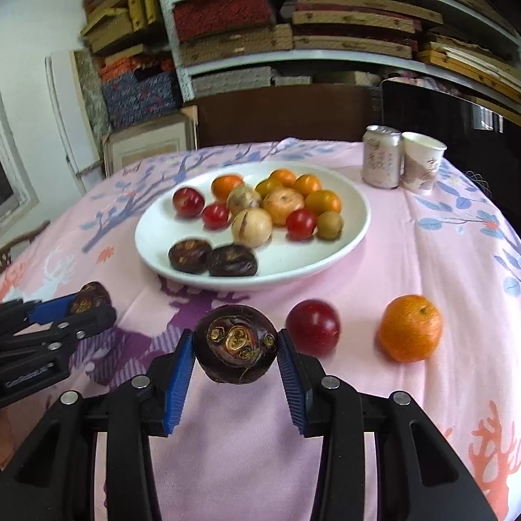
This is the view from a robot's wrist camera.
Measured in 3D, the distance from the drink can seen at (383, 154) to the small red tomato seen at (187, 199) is 11.1 inches.
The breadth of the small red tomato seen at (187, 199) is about 1.6 inches.
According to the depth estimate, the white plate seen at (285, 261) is 8.7 inches from the camera.
